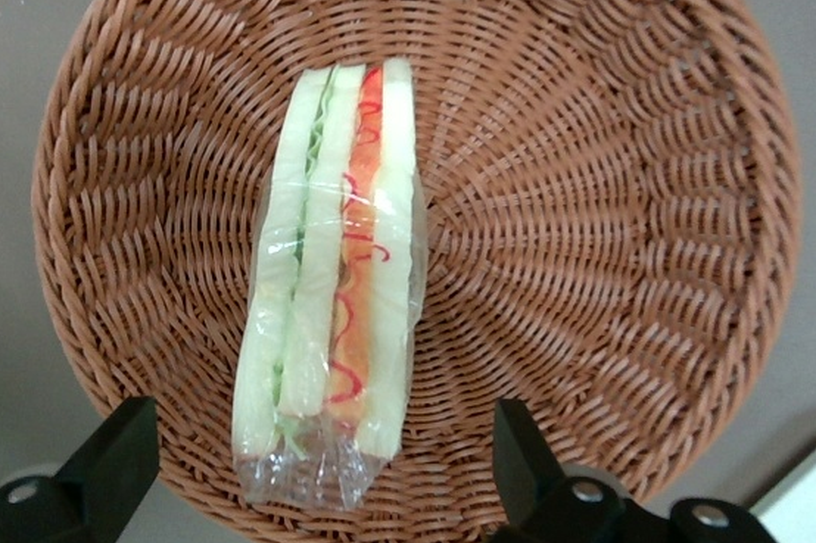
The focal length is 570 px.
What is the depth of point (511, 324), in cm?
26.7
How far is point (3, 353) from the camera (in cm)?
29.9
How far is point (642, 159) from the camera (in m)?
0.250
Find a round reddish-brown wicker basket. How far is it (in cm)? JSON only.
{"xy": [604, 203], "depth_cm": 25.2}
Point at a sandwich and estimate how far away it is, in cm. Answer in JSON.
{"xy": [340, 292], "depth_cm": 17.0}
